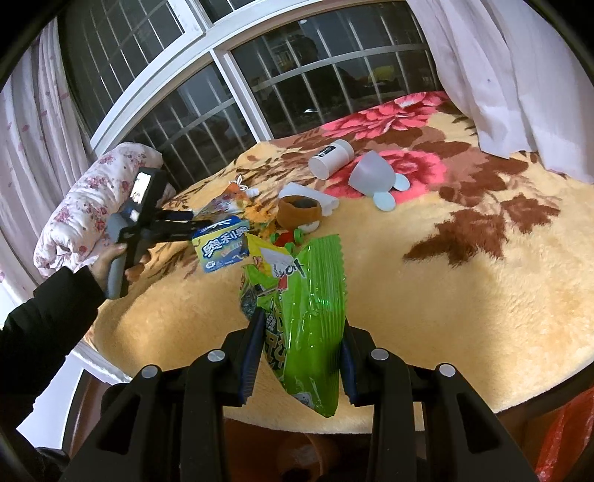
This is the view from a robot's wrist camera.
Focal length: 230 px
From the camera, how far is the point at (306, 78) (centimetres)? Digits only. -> 58.1
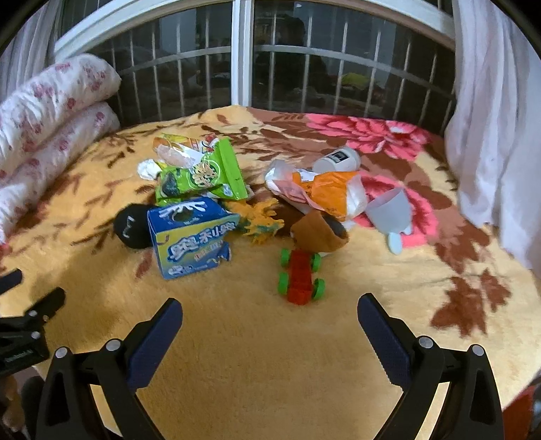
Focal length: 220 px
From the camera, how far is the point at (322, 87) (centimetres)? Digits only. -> 59.3
